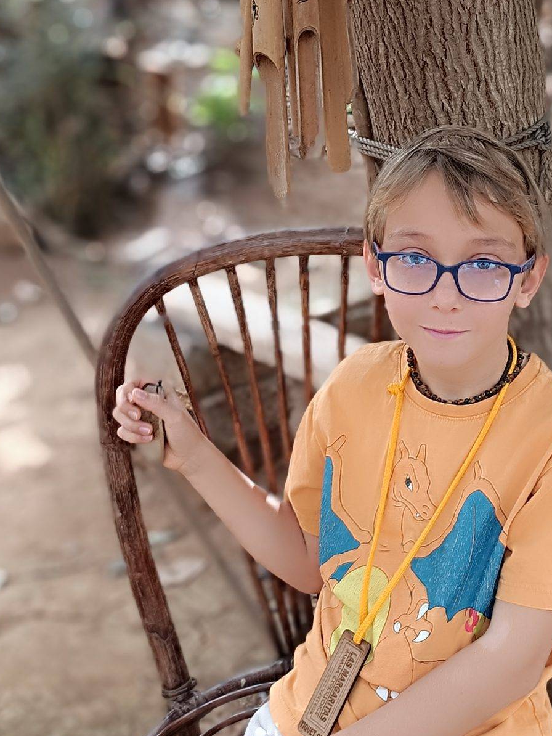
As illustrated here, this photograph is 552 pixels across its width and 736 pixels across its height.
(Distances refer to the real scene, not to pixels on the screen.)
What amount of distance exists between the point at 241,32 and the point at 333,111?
0.52 feet

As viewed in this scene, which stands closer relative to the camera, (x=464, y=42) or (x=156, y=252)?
(x=464, y=42)

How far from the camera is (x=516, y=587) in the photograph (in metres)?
1.22

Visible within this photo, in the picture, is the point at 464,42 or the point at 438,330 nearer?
the point at 438,330

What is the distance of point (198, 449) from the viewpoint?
140cm

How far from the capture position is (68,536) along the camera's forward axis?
10.6 feet

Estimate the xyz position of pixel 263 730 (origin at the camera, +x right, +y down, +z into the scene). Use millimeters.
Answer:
(-13, 468, 1452)

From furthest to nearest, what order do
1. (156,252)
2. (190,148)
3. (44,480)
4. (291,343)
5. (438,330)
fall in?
(190,148) > (156,252) > (44,480) > (291,343) > (438,330)

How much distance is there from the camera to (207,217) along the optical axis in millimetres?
5683

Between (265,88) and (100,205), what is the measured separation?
14.5 ft

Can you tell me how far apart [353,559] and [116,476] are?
362 mm

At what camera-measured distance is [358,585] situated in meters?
1.36

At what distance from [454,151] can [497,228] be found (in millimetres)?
100

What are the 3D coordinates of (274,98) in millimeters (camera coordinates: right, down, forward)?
(-2, -349, 1377)

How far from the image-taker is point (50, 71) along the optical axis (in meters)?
5.24

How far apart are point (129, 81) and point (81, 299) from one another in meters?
1.64

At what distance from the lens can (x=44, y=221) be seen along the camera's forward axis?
5.53m

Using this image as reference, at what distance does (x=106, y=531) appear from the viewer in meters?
3.23

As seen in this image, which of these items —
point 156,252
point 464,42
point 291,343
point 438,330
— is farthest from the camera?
point 156,252

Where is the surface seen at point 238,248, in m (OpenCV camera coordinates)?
(-0.05, -0.17, 1.55)

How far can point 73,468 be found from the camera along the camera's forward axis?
3.61 meters

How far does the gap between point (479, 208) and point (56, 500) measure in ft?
8.15

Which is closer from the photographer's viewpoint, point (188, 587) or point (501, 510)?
point (501, 510)
